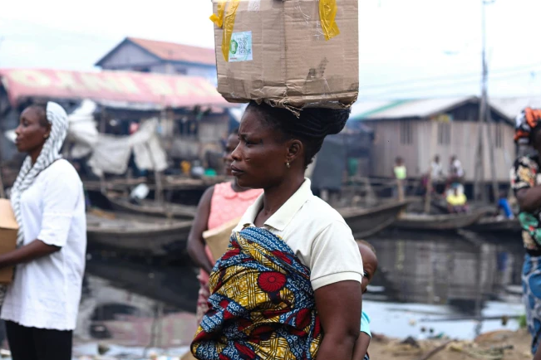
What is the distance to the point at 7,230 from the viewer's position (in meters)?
3.03

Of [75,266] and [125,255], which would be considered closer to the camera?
[75,266]

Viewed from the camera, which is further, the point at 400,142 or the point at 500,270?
the point at 400,142

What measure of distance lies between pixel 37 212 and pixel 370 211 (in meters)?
13.5

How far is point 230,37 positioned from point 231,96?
0.57 feet

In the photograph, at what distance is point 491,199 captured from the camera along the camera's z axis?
1047 inches

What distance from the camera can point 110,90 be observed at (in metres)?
22.6

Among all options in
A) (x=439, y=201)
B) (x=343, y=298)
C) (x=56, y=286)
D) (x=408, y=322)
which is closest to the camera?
(x=343, y=298)

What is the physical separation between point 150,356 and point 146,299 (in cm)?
336

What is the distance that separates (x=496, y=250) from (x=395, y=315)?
27.9ft

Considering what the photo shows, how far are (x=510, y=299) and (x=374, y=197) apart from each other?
48.7 ft

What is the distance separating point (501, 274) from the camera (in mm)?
12438

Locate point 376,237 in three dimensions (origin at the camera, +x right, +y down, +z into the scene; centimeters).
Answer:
(293, 159, 1835)

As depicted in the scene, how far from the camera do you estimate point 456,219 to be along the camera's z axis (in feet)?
62.4

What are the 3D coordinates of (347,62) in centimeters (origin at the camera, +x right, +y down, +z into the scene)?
(21, -32, 178)

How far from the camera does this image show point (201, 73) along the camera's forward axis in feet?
115

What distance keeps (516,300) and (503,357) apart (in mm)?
4754

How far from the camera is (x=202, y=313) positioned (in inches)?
139

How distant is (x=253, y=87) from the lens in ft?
5.90

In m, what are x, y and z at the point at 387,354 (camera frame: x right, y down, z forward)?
(1.00, 1.50, 5.72)

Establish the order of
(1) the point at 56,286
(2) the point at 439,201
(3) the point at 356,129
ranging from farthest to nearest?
(3) the point at 356,129, (2) the point at 439,201, (1) the point at 56,286

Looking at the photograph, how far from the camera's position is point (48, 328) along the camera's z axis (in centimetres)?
297
